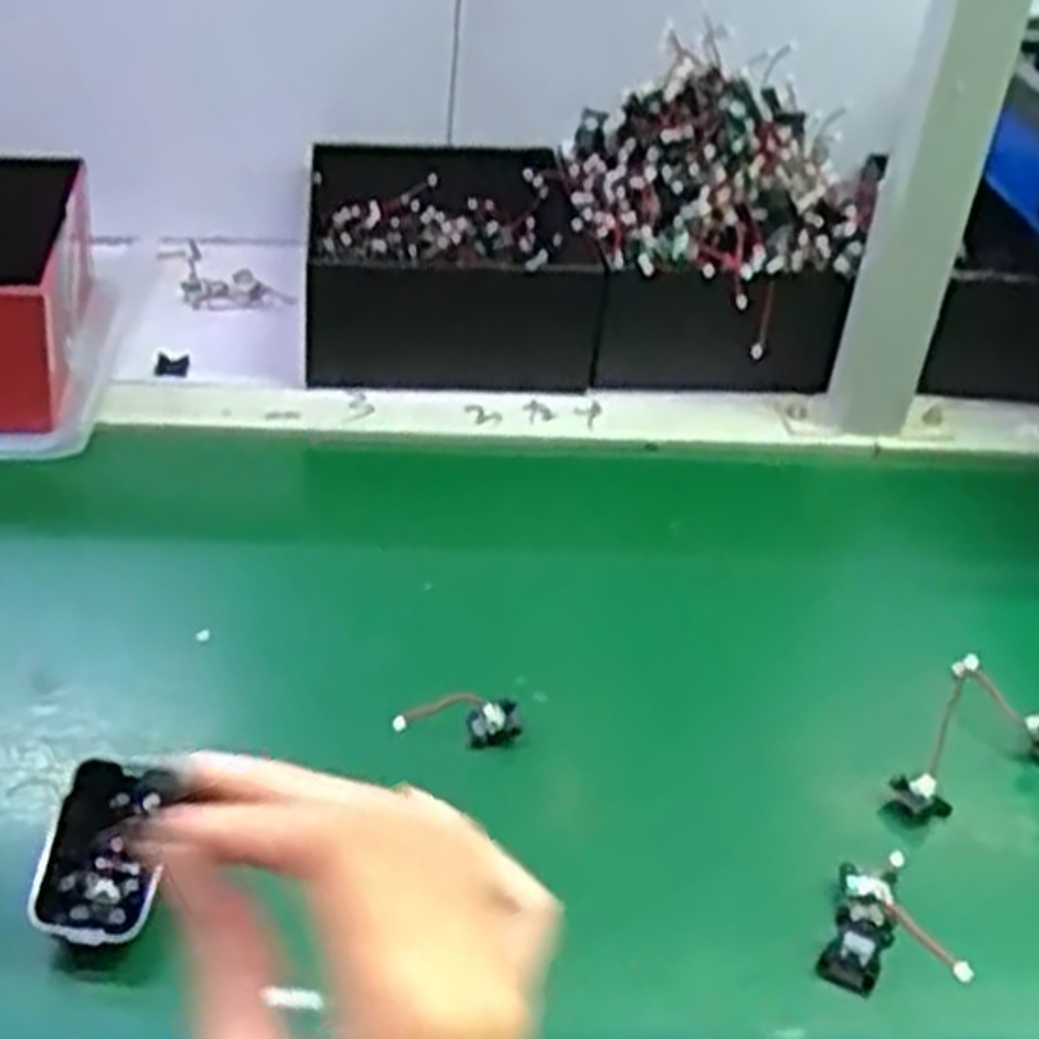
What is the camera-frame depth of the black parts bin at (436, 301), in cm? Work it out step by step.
Opposite edges: (305, 267), (603, 269)
True size across the line of sight ~ 20.1 cm
Size in pixels = sqrt((603 - 305)**2 + (269 - 267)**2) = 298 px
Focal length ~ 1330 px
Depth = focal length * true size / size in pixels = 1330 * 20.1 / 298 = 89.7 cm
